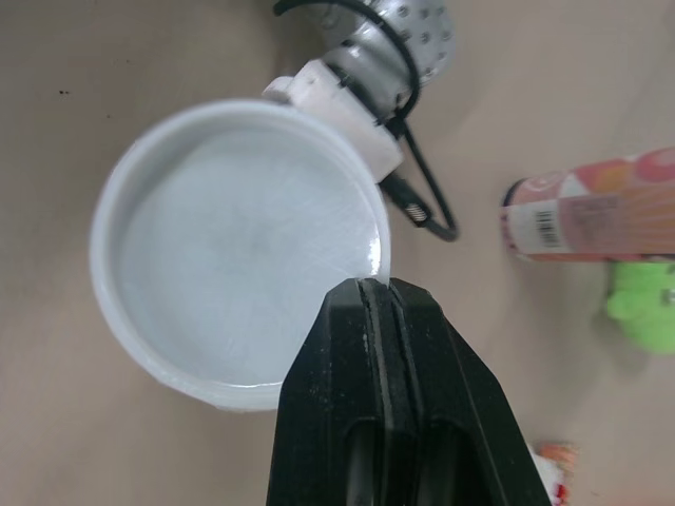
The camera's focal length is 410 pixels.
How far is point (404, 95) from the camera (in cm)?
21.3
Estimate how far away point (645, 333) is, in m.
0.33
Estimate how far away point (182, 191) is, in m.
0.10
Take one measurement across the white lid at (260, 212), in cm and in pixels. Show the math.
Physical size ≈ 6.9 cm
Opposite edges: (133, 356), (333, 130)
Apparent size = √((333 − 133)² + (356 − 130)²) = 302 px
